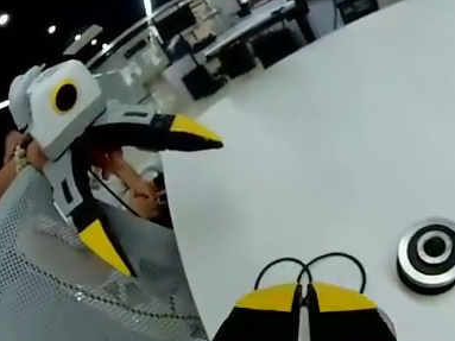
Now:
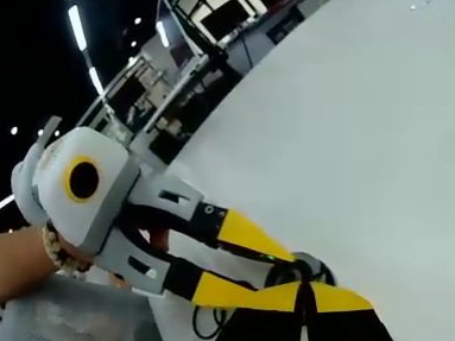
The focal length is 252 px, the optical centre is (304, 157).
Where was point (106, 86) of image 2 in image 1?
[155, 9]
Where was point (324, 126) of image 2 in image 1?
[445, 115]
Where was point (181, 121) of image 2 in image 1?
[221, 62]
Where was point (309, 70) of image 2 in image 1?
[414, 53]
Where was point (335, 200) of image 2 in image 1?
out of view
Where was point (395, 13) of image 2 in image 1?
out of view
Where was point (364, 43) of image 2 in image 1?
out of view
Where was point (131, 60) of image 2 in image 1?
out of view
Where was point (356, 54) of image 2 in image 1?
out of view
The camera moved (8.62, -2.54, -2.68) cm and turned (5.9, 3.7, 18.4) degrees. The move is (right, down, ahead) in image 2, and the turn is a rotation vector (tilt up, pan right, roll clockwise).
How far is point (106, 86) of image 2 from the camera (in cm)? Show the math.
In image 1: (155, 9)
Lens distortion: too large to triangulate
Depth by eye ≈ 393.3 cm
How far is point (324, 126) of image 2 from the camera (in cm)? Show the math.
In image 1: (445, 115)
Lens distortion: too large to triangulate
Depth by eye ≈ 25.6 cm
